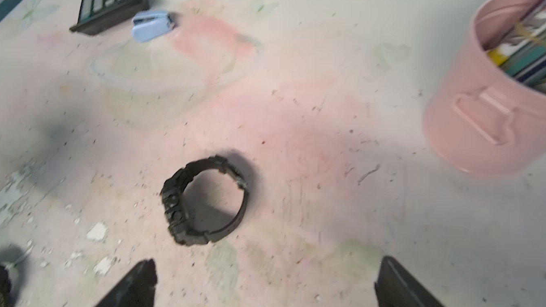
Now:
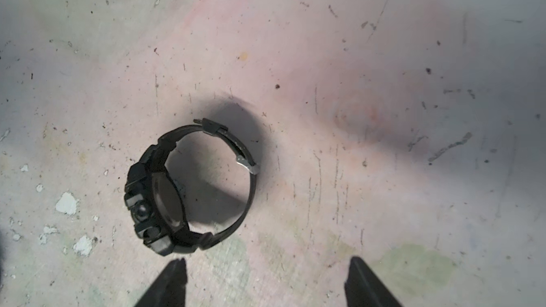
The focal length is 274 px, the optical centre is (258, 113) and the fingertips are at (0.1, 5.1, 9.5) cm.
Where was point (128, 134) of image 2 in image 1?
[158, 176]
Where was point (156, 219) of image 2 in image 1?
[180, 207]
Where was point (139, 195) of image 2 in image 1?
[172, 191]
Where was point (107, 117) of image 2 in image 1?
[145, 166]
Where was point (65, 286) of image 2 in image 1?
[77, 306]
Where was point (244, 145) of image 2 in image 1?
[240, 172]
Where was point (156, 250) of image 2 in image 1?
[176, 238]
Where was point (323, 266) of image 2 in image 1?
[294, 262]
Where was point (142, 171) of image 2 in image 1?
[174, 182]
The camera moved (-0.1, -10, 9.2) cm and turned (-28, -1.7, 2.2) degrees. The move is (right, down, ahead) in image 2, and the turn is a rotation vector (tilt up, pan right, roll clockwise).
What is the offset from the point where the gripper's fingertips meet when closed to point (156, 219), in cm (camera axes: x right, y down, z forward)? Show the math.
In image 1: (180, 207)
Lens distortion: small
Without the rotation = (180, 207) rotated by (28, 1.7, -2.2) degrees = (193, 72)
Shift in y = 72 - 219 = -147 px
Pixels from centre = 72 - 113 = -41 px
Depth = (focal length * move down - pixels from centre * move ahead) / shift = (274 * (-10) - (-41) * 9.2) / (-147) = (-2740 - (-377.2)) / (-147) = -2362.8 / (-147) = 16.1 cm
Right of the camera ~ -6.0 cm
Down from the camera ~ 5.8 cm
From the fingertips = (right, down, depth) - fingertips = (-6.0, 5.8, 16.1) - (0.1, 5.1, 9.5) = (-6.1, 0.7, 6.6) cm
Would the fingertips close on that exact spot? no
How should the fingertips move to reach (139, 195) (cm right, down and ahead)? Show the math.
In image 1: (172, 191)
Lens distortion: small
Without the rotation = (172, 191) rotated by (28, 1.7, -2.2) degrees = (183, 57)
Shift in y = 57 - 195 = -138 px
Pixels from centre = 57 - 113 = -56 px
Depth = (focal length * move down - pixels from centre * move ahead) / shift = (274 * (-10) - (-56) * 9.2) / (-138) = (-2740 - (-515.2)) / (-138) = -2224.8 / (-138) = 16.1 cm
Right of the camera ~ -7.0 cm
Down from the camera ~ 4.4 cm
From the fingertips = (right, down, depth) - fingertips = (-7.0, 4.4, 16.1) - (0.1, 5.1, 9.5) = (-7.1, -0.7, 6.6) cm
Would the fingertips close on that exact spot? no
